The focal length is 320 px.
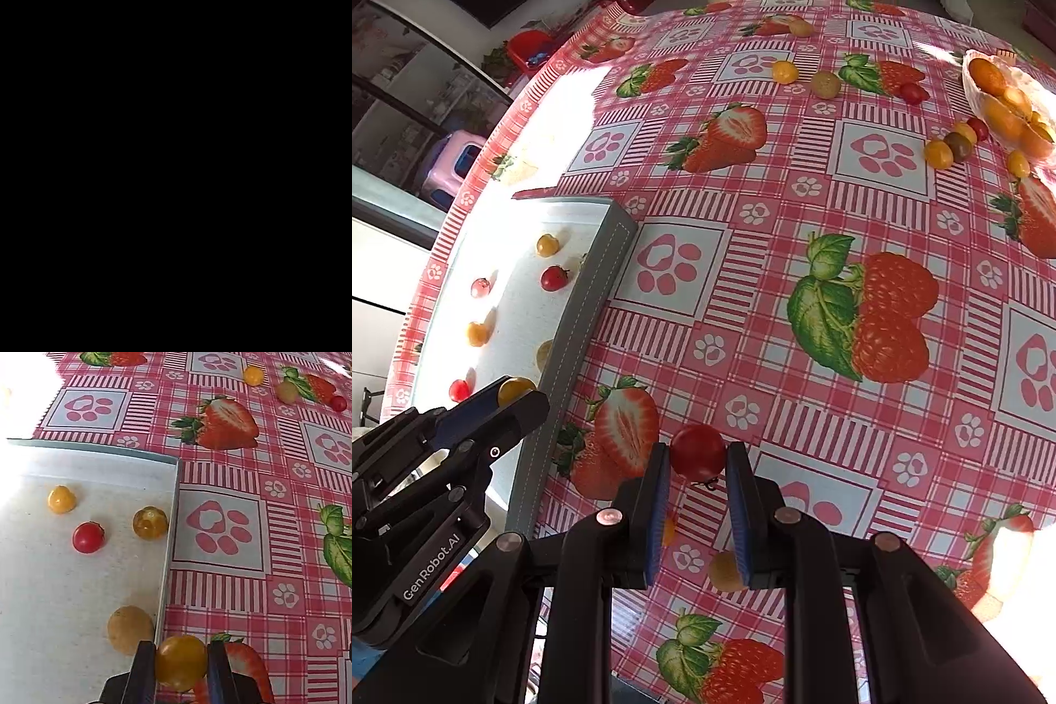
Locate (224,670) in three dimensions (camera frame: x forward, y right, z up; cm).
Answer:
(9.5, 1.6, -4.6)

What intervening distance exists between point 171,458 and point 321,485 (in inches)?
5.61

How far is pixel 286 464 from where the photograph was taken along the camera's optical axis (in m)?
0.27

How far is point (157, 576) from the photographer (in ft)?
0.65

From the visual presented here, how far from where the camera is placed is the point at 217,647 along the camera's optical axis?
11.0 centimetres

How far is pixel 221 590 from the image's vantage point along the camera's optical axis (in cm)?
20.1

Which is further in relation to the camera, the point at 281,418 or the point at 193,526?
the point at 281,418

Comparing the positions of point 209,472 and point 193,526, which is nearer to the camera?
point 193,526

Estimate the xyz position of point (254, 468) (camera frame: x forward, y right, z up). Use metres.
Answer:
(0.263, 0.066, 0.052)

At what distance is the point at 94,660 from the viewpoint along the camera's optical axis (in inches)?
6.53

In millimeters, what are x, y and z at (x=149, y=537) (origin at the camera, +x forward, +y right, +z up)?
(201, -17, -6)

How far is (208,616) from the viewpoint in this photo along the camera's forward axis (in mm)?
191

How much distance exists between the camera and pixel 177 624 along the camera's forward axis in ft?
0.61

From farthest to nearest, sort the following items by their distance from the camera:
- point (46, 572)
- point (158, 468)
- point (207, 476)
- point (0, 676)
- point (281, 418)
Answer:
1. point (281, 418)
2. point (207, 476)
3. point (158, 468)
4. point (46, 572)
5. point (0, 676)

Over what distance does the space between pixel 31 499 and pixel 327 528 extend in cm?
23.1

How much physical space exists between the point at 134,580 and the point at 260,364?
1.105 feet

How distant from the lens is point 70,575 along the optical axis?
7.54 inches

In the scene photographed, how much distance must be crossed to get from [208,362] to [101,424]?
170 millimetres

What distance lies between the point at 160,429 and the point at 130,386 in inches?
3.06

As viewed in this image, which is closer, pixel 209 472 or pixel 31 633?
pixel 31 633

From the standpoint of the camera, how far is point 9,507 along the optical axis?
21.2cm

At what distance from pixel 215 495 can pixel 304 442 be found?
127 mm

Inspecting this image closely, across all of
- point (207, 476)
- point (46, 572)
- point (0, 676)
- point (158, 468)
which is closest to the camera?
point (0, 676)
